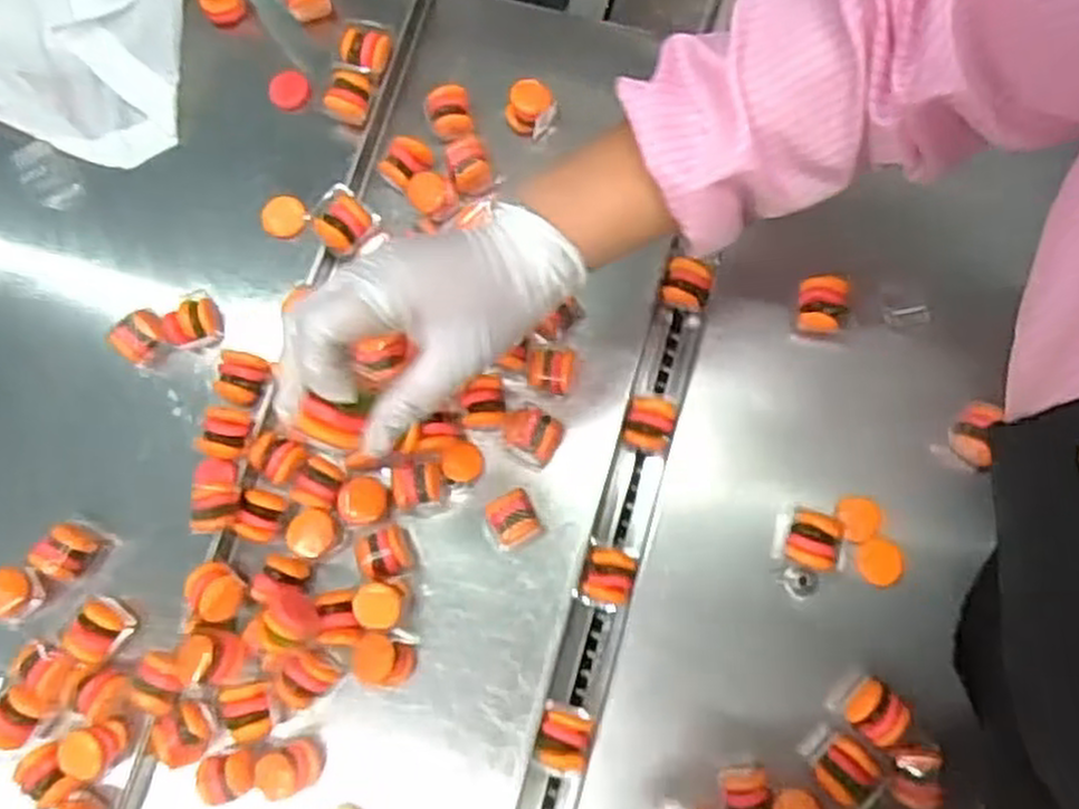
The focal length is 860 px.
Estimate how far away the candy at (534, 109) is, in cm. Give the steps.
Edge pixels: (530, 77), (530, 139)
Actual size ≈ 4.4 cm
Size in pixels = 139 - 77 = 62 px
Distance from the camera = focal length × actual size / size in pixels = 860 × 4.4 / 62 = 61.0 cm
